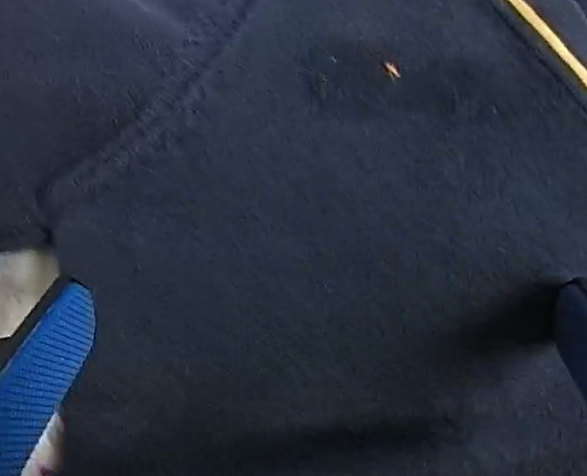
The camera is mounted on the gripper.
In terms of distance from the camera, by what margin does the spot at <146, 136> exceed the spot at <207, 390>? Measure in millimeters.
24 millimeters
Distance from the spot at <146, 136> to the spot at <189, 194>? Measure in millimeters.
21 millimeters
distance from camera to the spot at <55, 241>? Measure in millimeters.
131 millimeters
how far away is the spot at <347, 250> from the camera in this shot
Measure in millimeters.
128 millimeters
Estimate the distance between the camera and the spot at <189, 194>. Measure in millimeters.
135 millimeters
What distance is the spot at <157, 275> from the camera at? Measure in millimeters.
127 millimeters
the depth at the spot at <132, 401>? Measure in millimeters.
118 millimeters
